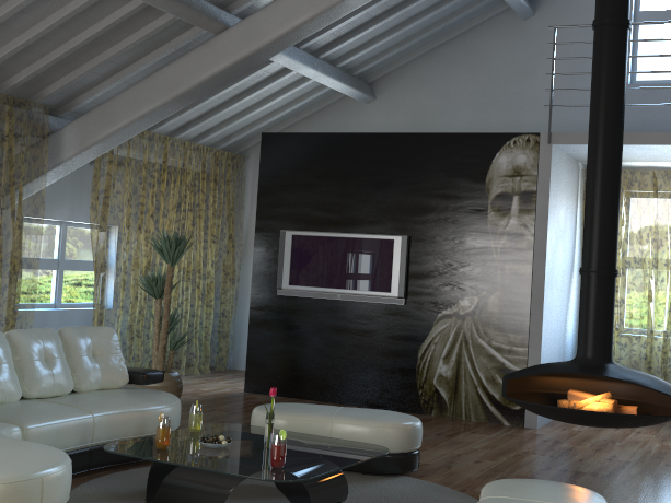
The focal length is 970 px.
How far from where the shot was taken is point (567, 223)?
923 cm

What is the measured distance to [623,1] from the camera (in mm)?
6210

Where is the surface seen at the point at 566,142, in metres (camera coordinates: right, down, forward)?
(2.02, -0.96, 8.44)

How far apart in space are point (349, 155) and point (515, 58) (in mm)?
2393

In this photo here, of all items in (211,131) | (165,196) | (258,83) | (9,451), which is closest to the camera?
(9,451)

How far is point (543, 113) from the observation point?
10.2 meters

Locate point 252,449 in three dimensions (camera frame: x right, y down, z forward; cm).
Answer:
(-44, 105, 516)

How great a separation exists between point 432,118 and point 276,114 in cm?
178

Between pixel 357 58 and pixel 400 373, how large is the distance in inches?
139

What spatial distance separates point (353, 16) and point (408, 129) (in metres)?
1.97

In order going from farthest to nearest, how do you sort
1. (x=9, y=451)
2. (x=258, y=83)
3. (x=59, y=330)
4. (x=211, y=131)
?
(x=211, y=131), (x=258, y=83), (x=59, y=330), (x=9, y=451)

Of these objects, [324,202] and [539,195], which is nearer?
[539,195]

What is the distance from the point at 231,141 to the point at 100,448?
19.8 feet

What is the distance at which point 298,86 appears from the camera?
10428 mm

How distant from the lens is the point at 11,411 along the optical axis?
5.39 metres

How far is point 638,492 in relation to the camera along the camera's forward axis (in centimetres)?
612

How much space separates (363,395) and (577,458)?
252 cm

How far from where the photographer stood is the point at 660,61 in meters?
9.88

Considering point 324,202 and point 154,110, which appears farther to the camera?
point 324,202

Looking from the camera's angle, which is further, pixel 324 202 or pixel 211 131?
pixel 211 131

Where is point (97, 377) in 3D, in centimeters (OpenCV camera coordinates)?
(-155, 82, 639)

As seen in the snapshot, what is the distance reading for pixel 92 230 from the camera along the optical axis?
17266 mm

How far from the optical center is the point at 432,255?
8939 mm
